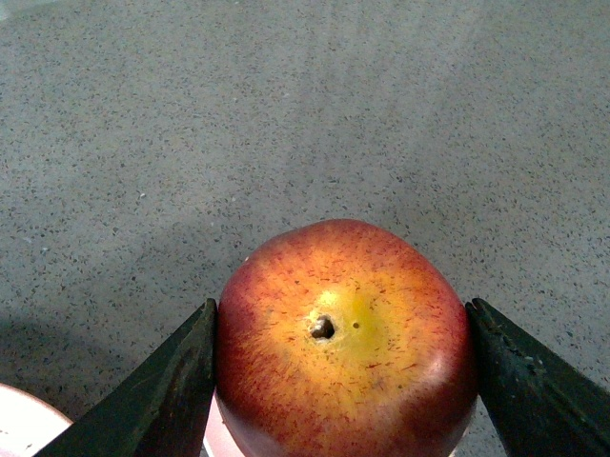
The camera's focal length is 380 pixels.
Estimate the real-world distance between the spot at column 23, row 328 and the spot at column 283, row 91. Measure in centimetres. Straight line: 23.8 cm.
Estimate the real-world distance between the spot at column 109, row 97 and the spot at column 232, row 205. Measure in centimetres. Straight line: 13.4 cm.
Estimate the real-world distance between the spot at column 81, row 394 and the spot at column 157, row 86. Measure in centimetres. Straight line: 22.4 cm.
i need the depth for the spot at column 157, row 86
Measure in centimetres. Estimated at 29.6 cm.
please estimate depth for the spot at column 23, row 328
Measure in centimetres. 20.0 cm, roughly.
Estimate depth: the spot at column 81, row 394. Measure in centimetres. Looks like 18.8 cm.
